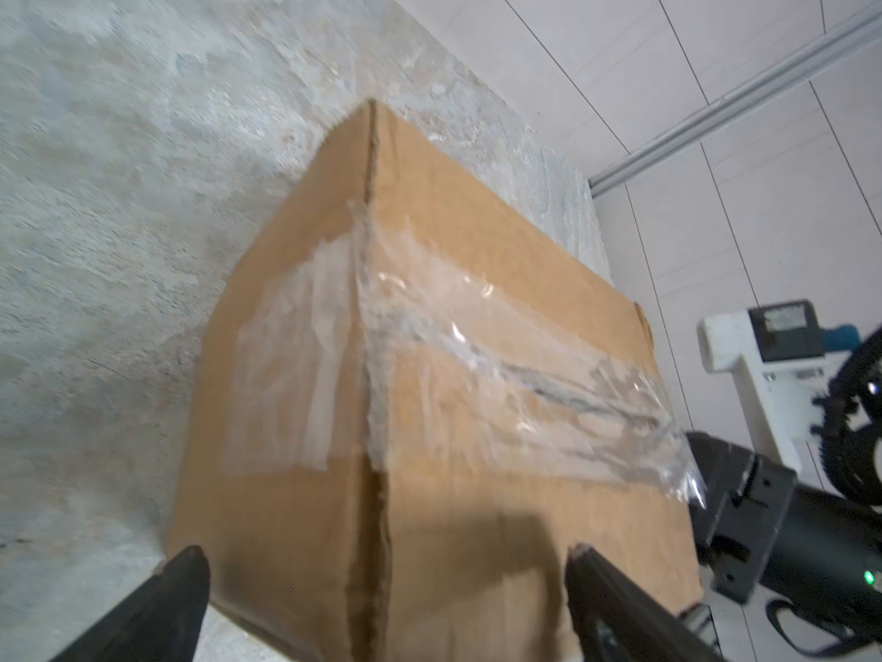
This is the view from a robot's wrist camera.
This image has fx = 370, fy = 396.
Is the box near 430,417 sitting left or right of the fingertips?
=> Should be right.
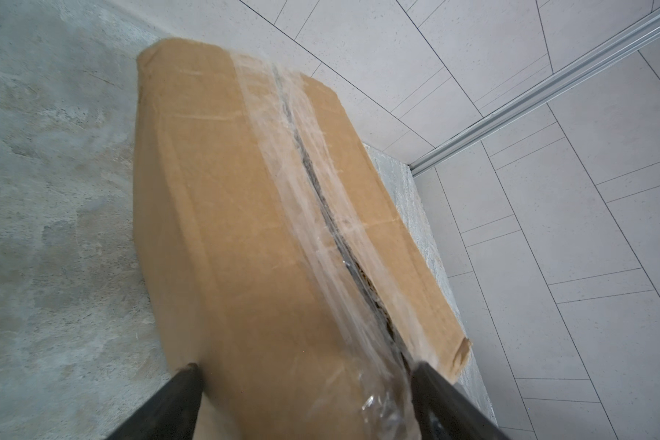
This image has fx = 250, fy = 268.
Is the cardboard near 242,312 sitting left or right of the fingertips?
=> Should be left.
